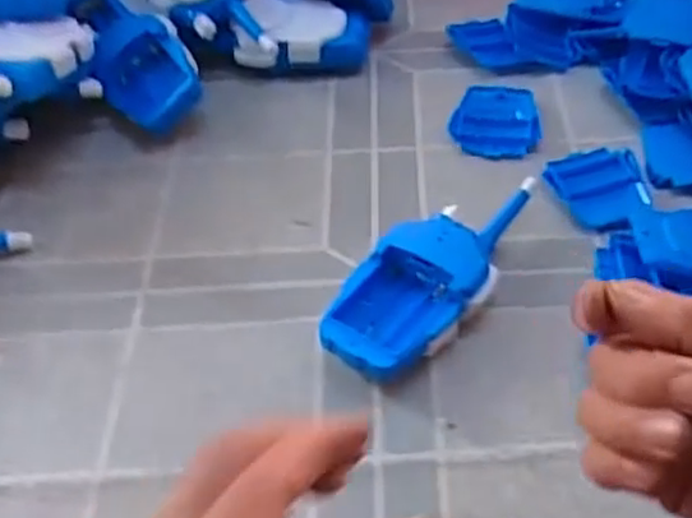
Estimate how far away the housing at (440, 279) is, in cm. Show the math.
Opposite edges: (532, 176), (353, 369)
Real size ≈ 15.0 cm
Size in the image = √((532 − 353)² + (369 − 176)²) = 263 px
Focal length ≈ 800 px
Distance = focal length × real size / size in the image = 800 × 15.0 / 263 = 45.6 cm
